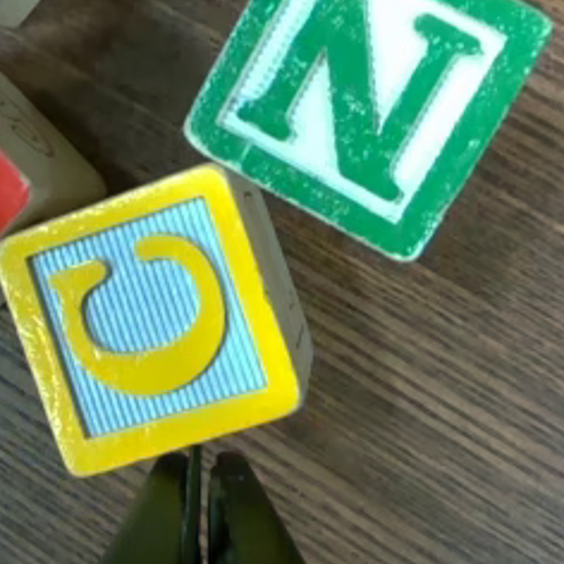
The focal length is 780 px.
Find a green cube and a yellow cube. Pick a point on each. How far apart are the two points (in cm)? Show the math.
Green cube: pixel (383, 48), depth ≈ 8.2 cm
Yellow cube: pixel (149, 290), depth ≈ 8.6 cm
Difference in the image plane ≈ 3.6 cm
Depth difference = 8.6 − 8.2 = 0.4 cm
Total distance = √(difference in the image plane² + depth difference²) = √(3.6² + 0.4²) = 3.6 cm
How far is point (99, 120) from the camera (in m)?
0.119
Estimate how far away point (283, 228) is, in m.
0.115
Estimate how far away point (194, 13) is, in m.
0.116
